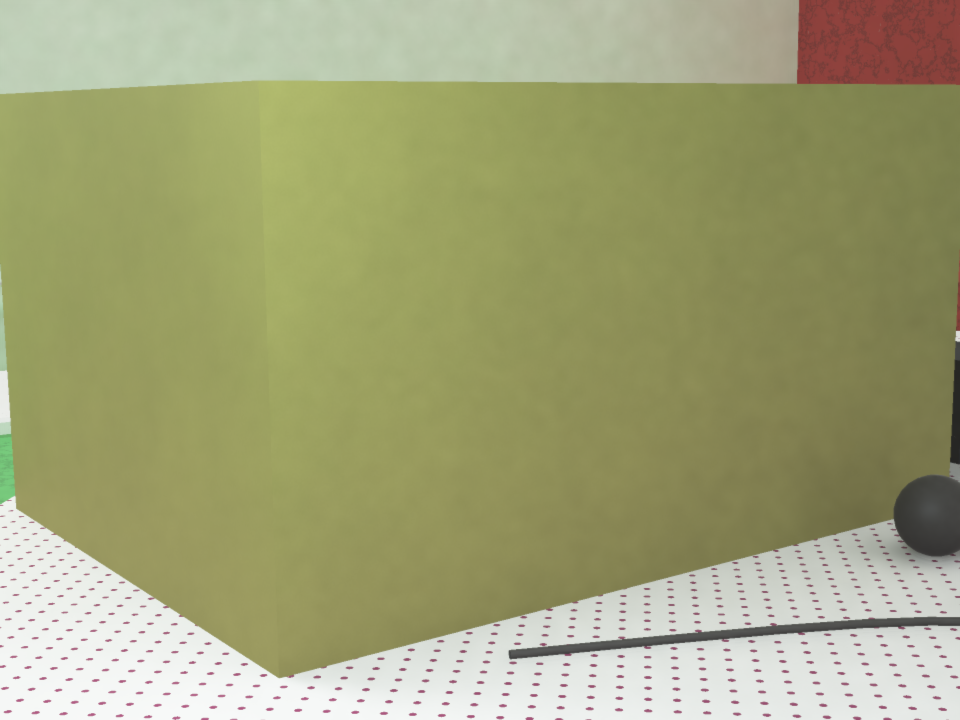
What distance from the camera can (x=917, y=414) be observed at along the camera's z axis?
2.453 feet

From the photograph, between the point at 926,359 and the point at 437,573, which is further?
the point at 926,359

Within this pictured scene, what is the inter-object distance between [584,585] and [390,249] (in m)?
0.179

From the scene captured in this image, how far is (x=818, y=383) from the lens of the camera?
0.700 m

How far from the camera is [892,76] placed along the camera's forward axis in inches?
203.89

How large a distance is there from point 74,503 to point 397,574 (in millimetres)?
216

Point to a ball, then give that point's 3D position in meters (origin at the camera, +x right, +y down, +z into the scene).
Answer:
[929, 515], at (0.206, 0.071, 0.666)

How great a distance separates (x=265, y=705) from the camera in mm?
519

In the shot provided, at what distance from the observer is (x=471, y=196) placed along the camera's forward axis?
1.857 feet

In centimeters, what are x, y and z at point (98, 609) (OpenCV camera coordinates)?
(-16.3, 10.7, 62.2)

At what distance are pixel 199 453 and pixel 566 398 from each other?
15.2 centimetres

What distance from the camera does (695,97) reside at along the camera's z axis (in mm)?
628

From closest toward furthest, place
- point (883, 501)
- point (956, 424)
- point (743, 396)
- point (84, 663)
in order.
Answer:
point (84, 663)
point (743, 396)
point (883, 501)
point (956, 424)

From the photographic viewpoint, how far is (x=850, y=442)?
719 millimetres

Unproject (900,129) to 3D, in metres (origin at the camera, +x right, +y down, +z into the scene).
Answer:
(0.206, -0.113, 0.711)

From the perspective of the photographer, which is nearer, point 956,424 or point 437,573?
point 437,573

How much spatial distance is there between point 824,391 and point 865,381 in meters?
0.030

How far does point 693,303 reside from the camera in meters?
0.644
